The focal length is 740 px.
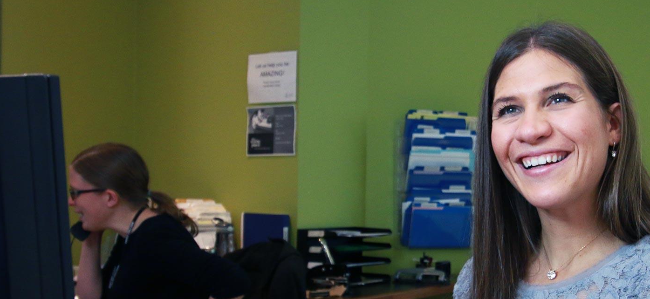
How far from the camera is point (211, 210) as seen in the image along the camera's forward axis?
349 cm

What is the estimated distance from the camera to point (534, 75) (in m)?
1.17

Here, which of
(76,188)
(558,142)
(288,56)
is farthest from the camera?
(288,56)

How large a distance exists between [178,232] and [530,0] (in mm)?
2344

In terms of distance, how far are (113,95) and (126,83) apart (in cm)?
12

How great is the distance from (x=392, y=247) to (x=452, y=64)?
102 centimetres

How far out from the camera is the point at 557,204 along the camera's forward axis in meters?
1.13

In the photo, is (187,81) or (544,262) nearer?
(544,262)

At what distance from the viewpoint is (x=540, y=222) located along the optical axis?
1.34 meters

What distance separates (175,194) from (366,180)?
100 centimetres

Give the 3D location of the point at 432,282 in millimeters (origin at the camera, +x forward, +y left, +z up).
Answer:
(3438, -506, -626)

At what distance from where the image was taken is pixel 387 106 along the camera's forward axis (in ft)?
12.7

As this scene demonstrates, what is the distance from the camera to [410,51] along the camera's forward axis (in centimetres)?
391

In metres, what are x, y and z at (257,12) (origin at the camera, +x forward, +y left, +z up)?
(3.59, 0.32, 0.66)

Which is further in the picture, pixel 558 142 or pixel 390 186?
pixel 390 186

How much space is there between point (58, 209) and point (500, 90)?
836 mm

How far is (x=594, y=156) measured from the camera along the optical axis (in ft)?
3.66

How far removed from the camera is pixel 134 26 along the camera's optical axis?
4.13m

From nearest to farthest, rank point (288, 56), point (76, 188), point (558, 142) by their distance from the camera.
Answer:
1. point (558, 142)
2. point (76, 188)
3. point (288, 56)

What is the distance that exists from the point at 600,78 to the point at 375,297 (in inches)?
79.4

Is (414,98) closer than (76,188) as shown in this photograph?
No

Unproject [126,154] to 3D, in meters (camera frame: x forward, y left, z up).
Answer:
(2.60, 0.69, -0.02)

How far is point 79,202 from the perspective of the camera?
2.61 meters
